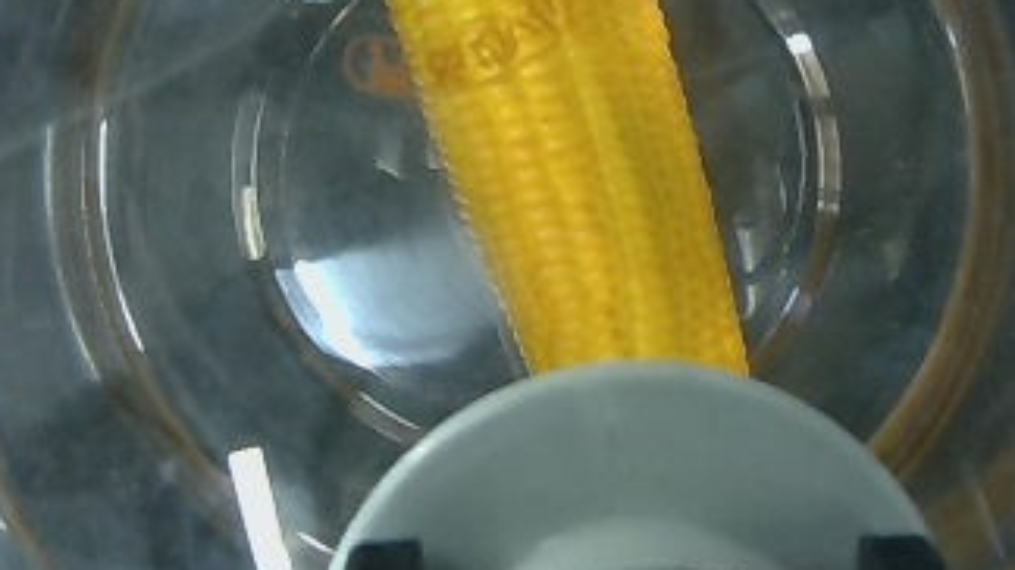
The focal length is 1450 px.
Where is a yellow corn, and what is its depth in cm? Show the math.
Position in the image: (540, 64)
Endpoints: (420, 97), (662, 21)
Size in the image = √((662 - 420)² + (97 - 21)²) = 254 px
Actual size ≈ 4.7 cm
Distance = focal length × actual size / size in the image = 1450 × 4.7 / 254 = 26.8 cm
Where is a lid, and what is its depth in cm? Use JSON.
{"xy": [79, 286], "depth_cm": 26.7}
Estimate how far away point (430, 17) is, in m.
0.259
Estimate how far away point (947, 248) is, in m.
0.281
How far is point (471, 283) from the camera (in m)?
0.295
